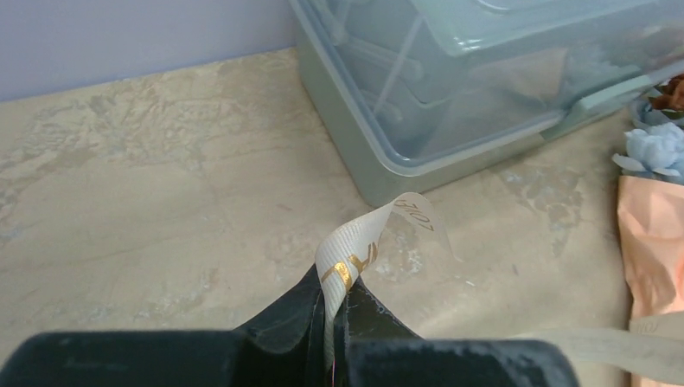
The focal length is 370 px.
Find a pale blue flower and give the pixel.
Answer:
(668, 151)

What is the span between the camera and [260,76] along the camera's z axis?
1.371 ft

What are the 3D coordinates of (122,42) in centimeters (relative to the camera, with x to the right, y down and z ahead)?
(-20.6, -14.1, 35.8)

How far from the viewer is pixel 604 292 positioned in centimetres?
37.6

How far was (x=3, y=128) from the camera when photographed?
1.146 feet

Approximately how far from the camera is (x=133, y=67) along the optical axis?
1.262 feet

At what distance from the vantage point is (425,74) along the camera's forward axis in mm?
212

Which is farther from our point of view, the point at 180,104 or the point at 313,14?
the point at 180,104

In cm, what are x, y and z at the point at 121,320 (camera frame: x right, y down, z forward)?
(-17.6, 10.1, 30.0)

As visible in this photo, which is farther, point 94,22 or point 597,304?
point 597,304

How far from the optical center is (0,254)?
0.307m

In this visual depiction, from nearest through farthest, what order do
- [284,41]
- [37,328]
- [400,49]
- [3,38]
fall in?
[400,49]
[37,328]
[3,38]
[284,41]

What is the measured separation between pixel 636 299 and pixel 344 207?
306mm

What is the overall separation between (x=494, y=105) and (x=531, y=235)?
0.204 meters

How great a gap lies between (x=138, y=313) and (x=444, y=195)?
0.303 meters

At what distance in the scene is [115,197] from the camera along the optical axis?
0.339 metres

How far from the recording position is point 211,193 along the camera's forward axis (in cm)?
35.4

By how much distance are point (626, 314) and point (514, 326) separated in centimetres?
13.2
